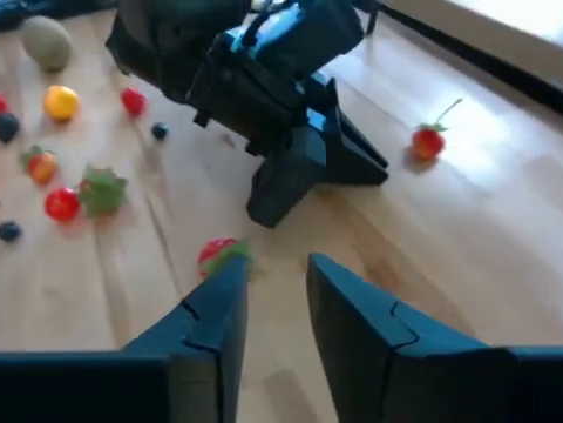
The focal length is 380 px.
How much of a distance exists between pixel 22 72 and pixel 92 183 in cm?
27.8

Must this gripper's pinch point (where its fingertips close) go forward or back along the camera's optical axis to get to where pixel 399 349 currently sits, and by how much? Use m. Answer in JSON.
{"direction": "back", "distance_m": 0.048}

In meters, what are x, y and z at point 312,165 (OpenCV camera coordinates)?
(0.016, -0.024, 0.203)

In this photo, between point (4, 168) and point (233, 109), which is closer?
point (233, 109)

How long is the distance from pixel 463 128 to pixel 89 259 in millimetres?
320

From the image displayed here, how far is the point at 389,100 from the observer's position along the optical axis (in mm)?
372

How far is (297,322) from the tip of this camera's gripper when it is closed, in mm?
124

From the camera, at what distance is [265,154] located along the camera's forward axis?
254mm

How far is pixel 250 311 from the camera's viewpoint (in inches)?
8.95

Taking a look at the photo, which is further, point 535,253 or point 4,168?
point 4,168

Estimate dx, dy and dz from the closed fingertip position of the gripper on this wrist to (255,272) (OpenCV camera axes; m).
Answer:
(-0.018, 0.020, 0.136)

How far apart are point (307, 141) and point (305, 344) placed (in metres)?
0.115

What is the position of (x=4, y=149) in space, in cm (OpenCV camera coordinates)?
(-25.5, -5.7, 32.6)

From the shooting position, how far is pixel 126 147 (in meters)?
0.326

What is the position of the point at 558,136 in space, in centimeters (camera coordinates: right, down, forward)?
(22.8, -6.2, 33.6)

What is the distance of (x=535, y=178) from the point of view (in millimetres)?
303

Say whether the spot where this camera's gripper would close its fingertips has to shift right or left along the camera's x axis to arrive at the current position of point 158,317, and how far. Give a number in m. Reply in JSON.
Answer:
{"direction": "left", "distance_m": 0.074}

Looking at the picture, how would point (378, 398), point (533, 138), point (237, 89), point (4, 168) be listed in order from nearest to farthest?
1. point (378, 398)
2. point (237, 89)
3. point (4, 168)
4. point (533, 138)

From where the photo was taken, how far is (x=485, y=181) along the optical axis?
0.988ft

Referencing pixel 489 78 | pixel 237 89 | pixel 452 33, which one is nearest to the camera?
pixel 237 89

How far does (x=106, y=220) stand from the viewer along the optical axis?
0.272 metres

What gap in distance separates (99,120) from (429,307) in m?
0.325

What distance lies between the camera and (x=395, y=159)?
317mm

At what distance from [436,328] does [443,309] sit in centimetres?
18.0

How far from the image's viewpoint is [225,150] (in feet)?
1.062

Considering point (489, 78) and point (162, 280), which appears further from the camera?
point (489, 78)

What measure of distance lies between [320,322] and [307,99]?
0.638ft
